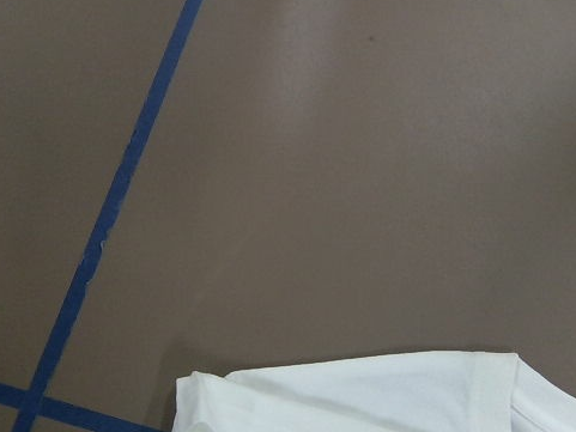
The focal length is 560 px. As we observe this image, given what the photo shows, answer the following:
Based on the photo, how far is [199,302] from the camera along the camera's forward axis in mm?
320

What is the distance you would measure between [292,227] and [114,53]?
6.11 inches

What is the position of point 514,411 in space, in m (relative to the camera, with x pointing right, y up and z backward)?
(0.138, -0.119, -0.342)

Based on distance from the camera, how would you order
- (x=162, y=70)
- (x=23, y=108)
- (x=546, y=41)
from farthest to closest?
(x=546, y=41)
(x=162, y=70)
(x=23, y=108)

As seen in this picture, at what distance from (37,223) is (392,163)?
0.22 meters

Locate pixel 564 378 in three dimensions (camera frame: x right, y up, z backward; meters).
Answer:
(0.174, -0.103, -0.354)

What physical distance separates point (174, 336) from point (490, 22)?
1.022 feet

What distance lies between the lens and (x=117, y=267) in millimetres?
315

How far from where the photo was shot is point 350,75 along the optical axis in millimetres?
375

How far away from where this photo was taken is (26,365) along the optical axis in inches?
11.56

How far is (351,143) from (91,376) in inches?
8.27

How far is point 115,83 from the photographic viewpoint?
341 mm

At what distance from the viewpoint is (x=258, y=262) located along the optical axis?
332 mm

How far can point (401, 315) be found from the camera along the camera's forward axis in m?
0.34

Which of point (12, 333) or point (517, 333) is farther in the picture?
point (517, 333)

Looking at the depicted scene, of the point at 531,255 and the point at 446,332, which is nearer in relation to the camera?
the point at 446,332

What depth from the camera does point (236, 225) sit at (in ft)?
1.10

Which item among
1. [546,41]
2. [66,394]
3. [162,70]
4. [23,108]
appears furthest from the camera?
[546,41]

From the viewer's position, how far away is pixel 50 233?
312mm

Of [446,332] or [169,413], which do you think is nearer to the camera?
[169,413]

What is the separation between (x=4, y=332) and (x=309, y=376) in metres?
0.17

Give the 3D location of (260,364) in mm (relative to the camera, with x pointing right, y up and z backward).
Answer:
(-16, -85, -318)

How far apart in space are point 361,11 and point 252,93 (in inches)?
4.01
